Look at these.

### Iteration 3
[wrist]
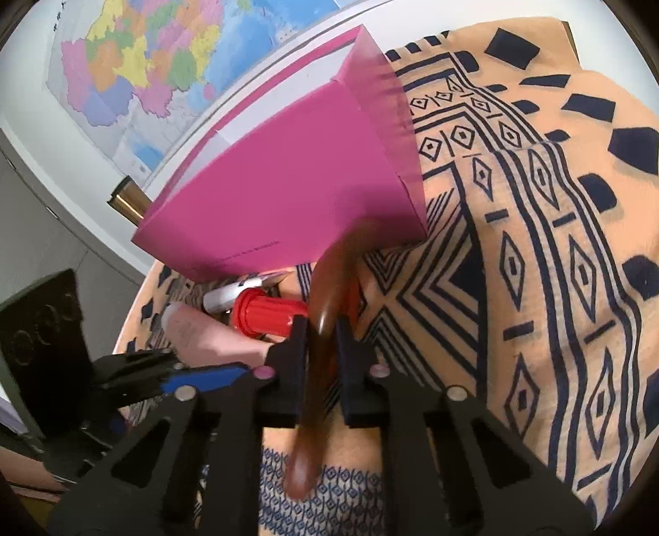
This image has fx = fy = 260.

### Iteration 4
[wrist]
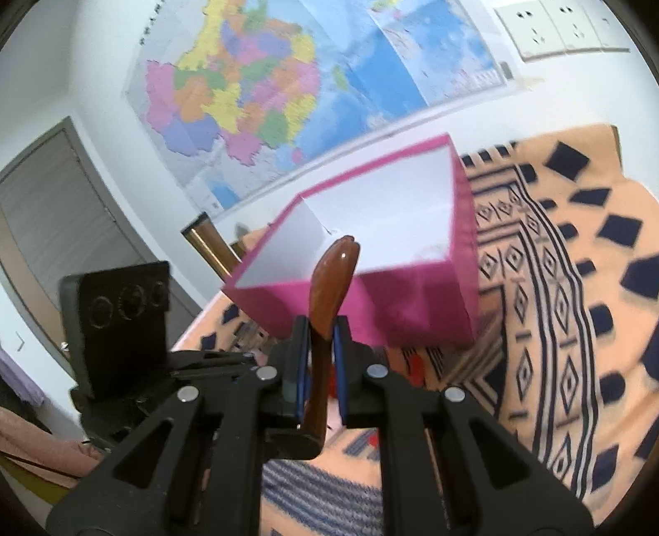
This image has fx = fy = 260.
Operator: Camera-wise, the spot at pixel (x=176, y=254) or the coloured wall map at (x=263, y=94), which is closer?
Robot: The coloured wall map at (x=263, y=94).
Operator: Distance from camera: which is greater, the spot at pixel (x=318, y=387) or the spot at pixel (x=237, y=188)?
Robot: The spot at pixel (x=237, y=188).
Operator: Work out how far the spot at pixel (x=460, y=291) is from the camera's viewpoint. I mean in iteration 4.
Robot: 151mm.
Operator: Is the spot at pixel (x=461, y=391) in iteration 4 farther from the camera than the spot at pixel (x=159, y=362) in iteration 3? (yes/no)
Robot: No.
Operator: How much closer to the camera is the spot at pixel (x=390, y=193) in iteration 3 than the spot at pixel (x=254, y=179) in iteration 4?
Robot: 457mm.
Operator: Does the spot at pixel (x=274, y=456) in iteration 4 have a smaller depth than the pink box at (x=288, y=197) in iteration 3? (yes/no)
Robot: Yes.
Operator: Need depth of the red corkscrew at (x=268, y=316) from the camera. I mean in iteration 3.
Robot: 156mm.
